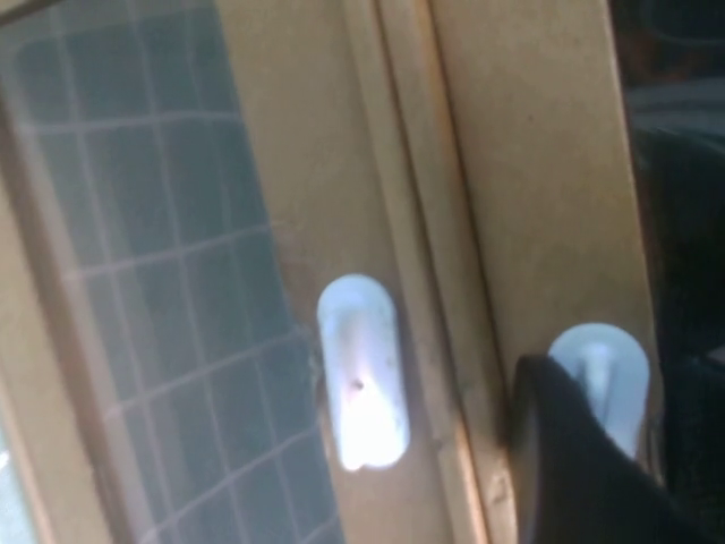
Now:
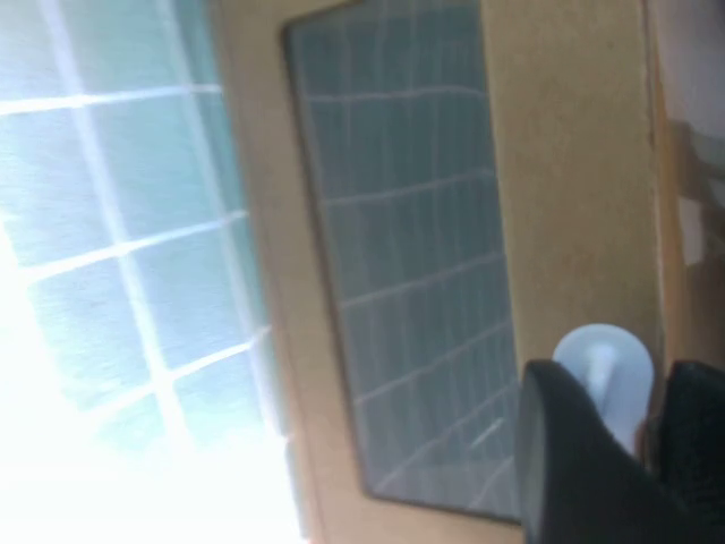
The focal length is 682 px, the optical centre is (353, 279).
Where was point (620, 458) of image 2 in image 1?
on the gripper
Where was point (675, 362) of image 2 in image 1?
moved
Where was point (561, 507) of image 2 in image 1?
on the gripper
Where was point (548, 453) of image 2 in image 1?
on the gripper
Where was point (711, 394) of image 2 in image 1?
on the gripper
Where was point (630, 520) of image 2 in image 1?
on the gripper
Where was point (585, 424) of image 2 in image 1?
on the gripper
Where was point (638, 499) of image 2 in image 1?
on the gripper
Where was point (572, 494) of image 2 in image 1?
on the gripper
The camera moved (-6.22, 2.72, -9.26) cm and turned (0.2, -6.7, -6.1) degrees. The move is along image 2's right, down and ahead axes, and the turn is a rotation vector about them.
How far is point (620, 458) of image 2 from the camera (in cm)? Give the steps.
In image 1: it moves with the camera, so can't triangulate
Estimated depth ≈ 7.8 cm
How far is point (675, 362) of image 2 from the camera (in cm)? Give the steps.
In image 1: it moved, so can't triangulate
Estimated depth ≈ 11.2 cm
